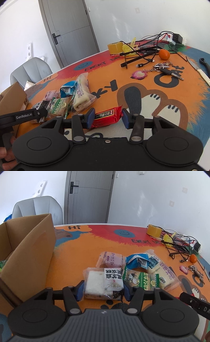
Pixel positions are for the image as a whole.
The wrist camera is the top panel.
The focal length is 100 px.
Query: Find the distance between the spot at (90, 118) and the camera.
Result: around 10.3 cm
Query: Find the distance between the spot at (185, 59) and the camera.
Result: around 26.6 cm
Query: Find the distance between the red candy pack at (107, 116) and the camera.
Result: around 11.9 cm
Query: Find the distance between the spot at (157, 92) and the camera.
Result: around 18.5 cm
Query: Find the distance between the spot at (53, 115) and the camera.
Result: around 18.5 cm
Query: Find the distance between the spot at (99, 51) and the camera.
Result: around 193.3 cm
